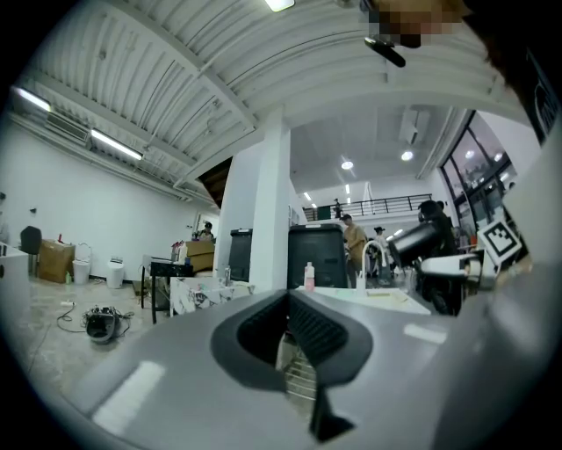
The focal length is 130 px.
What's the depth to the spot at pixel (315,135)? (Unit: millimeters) approx. 4223 millimeters
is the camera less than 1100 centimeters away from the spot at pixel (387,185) yep
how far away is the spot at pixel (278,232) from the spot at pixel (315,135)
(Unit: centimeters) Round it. approx. 473 centimeters
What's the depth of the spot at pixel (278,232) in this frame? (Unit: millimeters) approx. 1060 millimeters
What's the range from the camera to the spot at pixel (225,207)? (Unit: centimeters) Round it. approx. 174 centimeters
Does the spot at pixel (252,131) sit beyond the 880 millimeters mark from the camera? yep
